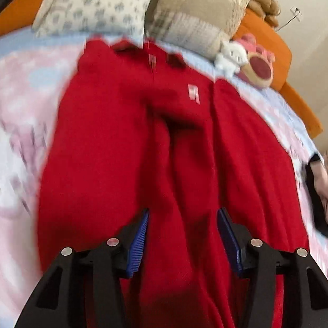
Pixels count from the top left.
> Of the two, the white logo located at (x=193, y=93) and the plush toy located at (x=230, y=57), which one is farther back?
the plush toy
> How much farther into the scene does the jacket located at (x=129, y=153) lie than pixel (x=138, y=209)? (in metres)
0.028 meters
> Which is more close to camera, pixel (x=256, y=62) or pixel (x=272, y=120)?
pixel (x=272, y=120)
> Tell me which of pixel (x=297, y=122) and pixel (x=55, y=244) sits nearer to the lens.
pixel (x=55, y=244)
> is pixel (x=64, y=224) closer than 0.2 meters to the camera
yes
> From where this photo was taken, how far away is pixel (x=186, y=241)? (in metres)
0.132 meters
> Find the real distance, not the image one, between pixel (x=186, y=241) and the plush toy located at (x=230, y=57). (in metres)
0.687 meters
